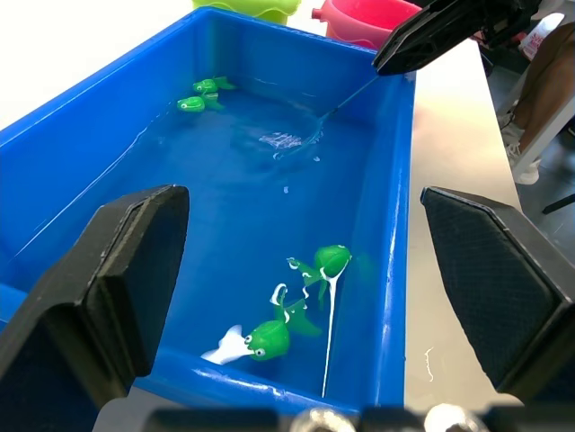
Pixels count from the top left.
From this vantage point, how far off is the spot at pixel x=385, y=247? Answer in mm.
159 mm
If you measured straight from the spot at pixel x=92, y=84 to the spot at pixel x=281, y=139 with a ruler, what would you get? Answer in mm.
147 mm
How far from the camera would you say the spot at pixel x=125, y=216 is? Answer in mm.
68 mm
Estimate the camera's range to the spot at pixel x=92, y=84. Answer in mm.
196 mm
Distance from camera: which is greater, the spot at pixel x=232, y=383 or the spot at pixel x=98, y=192?
The spot at pixel x=98, y=192
If I drew a straight line from the spot at pixel x=385, y=247 to the spot at pixel x=182, y=47, how long would it be? Answer in mm.
226 mm
Please report the distance between the lens and the spot at pixel x=182, y=47. Answer in mm.
275 mm
